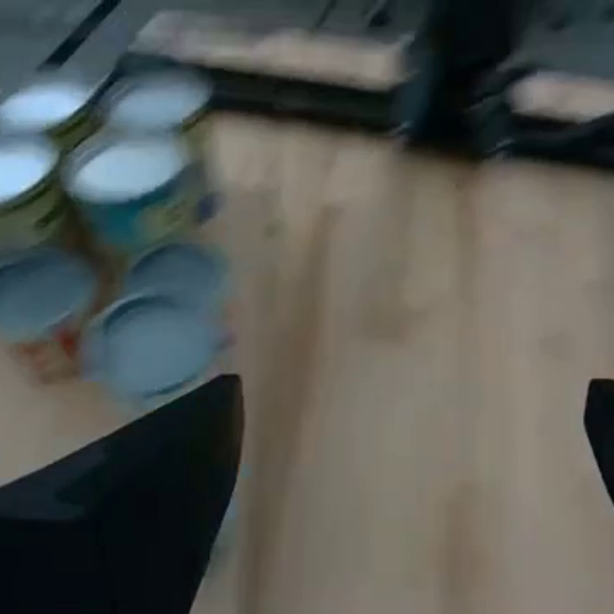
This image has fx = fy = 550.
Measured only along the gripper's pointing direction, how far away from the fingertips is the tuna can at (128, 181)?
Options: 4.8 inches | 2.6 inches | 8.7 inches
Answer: 8.7 inches
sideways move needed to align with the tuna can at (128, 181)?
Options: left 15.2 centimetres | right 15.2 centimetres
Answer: left 15.2 centimetres
